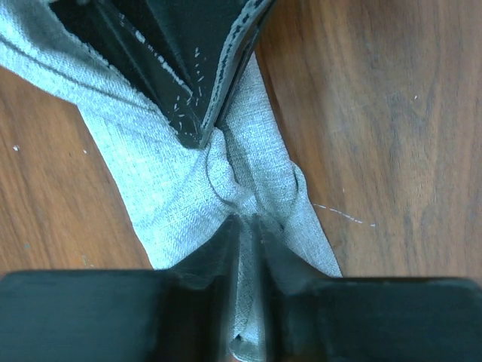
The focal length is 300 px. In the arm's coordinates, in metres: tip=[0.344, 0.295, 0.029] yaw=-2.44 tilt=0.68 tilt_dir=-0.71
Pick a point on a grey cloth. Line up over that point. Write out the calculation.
Grey cloth: pixel (179, 191)
Going straight down, the gripper lands at: (248, 211)
Gap right in the image ≈ -0.032 m
Gap up in the image ≈ 0.015 m
Image right, in the arm's axes = (cos(yaw), sin(yaw)) = (cos(-2.44), sin(-2.44)) = (-0.764, -0.645)
Image up, in the arm's axes = (-sin(yaw), cos(yaw)) = (0.645, -0.764)
Move = gap right * image right + gap up * image up = -0.032 * (-0.764, -0.645) + 0.015 * (0.645, -0.764) = (0.034, 0.009) m
Target = tip + move = (0.344, 0.295) + (0.034, 0.009) = (0.378, 0.304) m
Length of the move = sqrt(0.034^2 + 0.009^2) = 0.035 m
Already lined up (within 0.02 m)? 0.035 >= 0.02, so no
